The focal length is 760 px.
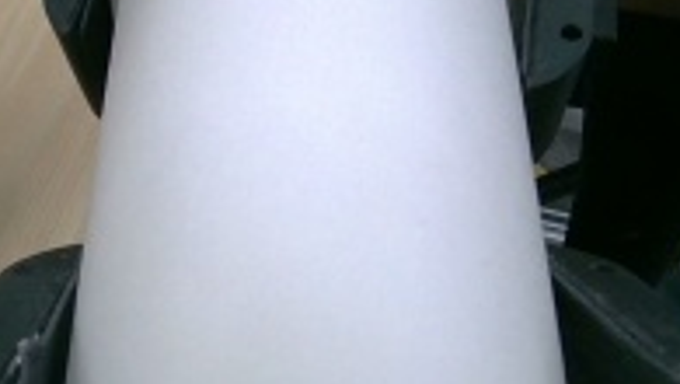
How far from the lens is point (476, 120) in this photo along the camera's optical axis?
0.266 ft

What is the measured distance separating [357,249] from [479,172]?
0.018 m

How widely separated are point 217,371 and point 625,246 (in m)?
0.432

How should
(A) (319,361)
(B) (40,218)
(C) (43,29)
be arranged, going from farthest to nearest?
(C) (43,29) > (B) (40,218) > (A) (319,361)

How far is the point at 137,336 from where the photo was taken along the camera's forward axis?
66 mm

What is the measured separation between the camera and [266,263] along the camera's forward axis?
0.065m

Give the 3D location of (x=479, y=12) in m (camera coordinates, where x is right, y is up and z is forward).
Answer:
(0.016, 0.021, 0.092)

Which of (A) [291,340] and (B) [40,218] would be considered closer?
(A) [291,340]

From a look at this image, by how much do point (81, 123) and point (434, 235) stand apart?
0.243m

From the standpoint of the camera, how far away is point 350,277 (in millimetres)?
64

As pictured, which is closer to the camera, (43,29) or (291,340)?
(291,340)

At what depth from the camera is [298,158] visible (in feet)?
0.230

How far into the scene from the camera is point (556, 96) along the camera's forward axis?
11.9 cm

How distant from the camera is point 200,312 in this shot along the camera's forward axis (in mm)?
64

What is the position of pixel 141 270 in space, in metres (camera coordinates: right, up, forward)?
(-0.019, -0.007, 0.070)

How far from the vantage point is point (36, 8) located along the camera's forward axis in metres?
0.338

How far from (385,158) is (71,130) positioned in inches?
9.25

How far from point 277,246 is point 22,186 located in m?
0.212

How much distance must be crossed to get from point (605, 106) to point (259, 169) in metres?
0.383

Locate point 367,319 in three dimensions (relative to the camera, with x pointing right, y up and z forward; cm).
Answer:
(0.2, -1.1, 6.3)

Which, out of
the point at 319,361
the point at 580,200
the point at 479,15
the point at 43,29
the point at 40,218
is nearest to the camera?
the point at 319,361

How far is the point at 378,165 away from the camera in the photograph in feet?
0.233
